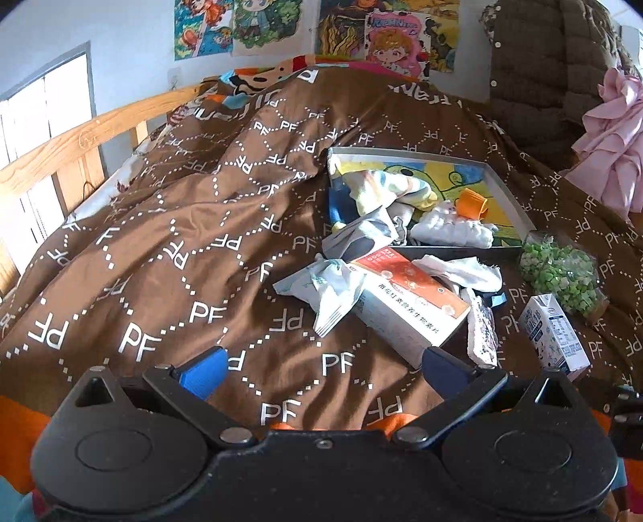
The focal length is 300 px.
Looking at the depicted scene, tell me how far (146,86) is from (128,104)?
706mm

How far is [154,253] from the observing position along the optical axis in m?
0.251

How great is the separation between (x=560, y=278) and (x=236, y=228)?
445mm

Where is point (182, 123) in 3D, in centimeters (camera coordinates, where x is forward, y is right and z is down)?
(58.2, -33.6, -36.1)

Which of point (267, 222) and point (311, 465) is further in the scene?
point (267, 222)

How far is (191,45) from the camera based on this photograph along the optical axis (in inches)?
32.87

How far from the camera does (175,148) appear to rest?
500 millimetres

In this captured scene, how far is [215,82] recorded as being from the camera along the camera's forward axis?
32.12 inches

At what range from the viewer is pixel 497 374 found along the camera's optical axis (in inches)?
3.31

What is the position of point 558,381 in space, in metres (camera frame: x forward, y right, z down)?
(0.073, 0.077, 0.035)

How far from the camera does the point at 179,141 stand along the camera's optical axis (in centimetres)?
52.4

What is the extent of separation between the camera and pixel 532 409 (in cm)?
6.0

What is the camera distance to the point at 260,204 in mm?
400

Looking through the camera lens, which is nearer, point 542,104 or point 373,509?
point 373,509

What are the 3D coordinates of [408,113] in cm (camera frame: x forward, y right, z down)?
(61.5, 19.8, -38.6)

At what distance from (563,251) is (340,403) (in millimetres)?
402

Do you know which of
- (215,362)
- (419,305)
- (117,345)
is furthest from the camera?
(419,305)

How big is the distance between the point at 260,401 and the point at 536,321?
1.072ft

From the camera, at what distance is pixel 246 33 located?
0.824 m

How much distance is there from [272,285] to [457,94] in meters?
1.128

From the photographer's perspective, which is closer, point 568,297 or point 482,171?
point 568,297

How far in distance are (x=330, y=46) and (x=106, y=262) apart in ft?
3.540

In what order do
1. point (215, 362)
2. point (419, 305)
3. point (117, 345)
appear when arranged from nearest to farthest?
point (215, 362)
point (117, 345)
point (419, 305)
